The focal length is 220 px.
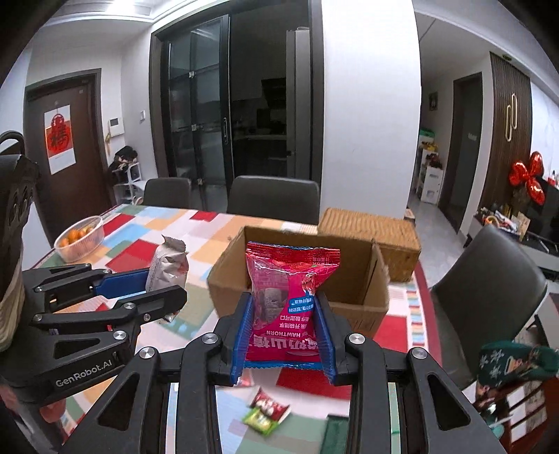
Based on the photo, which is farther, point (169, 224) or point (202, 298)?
point (169, 224)

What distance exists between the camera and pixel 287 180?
803 mm

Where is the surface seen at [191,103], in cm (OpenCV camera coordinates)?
(-77.5, -117.2, 144.4)

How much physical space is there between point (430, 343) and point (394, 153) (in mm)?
1168

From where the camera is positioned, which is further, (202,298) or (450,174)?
(450,174)

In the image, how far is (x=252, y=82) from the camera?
1.654 m

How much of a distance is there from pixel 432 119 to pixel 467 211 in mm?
2226

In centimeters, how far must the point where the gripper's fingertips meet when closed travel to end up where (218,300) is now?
17.8

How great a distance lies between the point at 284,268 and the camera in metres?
0.113

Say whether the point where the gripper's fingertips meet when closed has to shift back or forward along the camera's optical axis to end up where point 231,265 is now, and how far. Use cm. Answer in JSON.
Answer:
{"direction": "forward", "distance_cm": 21.0}

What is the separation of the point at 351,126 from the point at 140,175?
2077 millimetres

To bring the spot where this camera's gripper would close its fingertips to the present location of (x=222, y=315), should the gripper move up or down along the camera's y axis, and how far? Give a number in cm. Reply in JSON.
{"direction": "down", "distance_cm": 7.4}

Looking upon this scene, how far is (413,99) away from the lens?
89.4cm

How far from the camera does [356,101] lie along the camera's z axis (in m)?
1.029

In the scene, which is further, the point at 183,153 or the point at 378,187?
the point at 183,153

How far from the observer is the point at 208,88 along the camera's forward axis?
1.338 metres

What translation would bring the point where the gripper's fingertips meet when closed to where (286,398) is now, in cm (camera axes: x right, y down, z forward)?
(0.4, 19.6, 12.6)

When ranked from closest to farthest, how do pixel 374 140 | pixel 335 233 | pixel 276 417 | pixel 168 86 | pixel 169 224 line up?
pixel 276 417 < pixel 335 233 < pixel 169 224 < pixel 374 140 < pixel 168 86

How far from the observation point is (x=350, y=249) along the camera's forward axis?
0.350 metres

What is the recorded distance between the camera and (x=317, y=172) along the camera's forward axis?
135.2 centimetres

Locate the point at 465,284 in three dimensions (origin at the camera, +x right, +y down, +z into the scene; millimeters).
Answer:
(622, 148, 524)

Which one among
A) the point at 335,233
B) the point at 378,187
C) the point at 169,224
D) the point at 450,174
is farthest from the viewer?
the point at 450,174

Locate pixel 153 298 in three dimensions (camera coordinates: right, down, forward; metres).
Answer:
(-0.077, 0.034, 0.108)

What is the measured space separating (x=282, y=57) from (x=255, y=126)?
0.756 m

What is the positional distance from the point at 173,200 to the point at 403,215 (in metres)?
1.389

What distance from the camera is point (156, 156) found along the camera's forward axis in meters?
1.694

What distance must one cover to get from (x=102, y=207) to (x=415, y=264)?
2625mm
